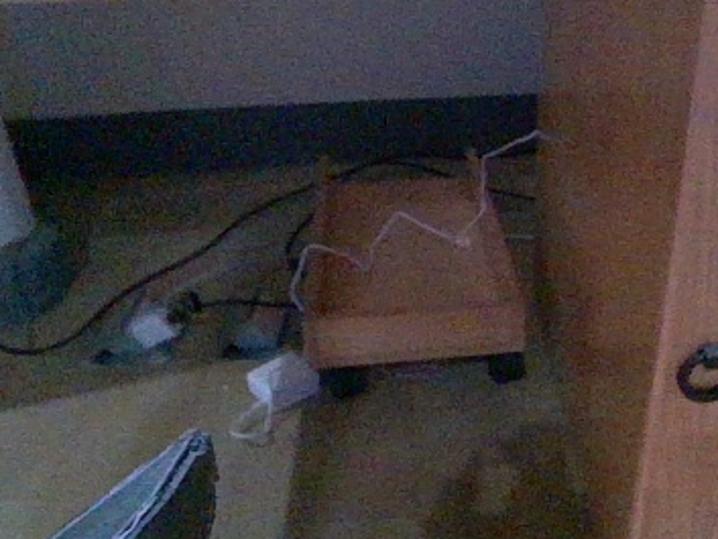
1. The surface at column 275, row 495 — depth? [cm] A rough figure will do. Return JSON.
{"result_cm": 86}
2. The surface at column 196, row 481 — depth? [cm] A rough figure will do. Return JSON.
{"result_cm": 10}
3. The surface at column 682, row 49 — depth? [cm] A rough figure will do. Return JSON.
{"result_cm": 41}
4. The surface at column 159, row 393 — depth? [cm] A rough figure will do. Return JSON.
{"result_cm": 106}
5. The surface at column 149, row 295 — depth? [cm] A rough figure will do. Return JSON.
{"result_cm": 129}
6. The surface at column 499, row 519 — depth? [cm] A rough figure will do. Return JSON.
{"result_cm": 79}
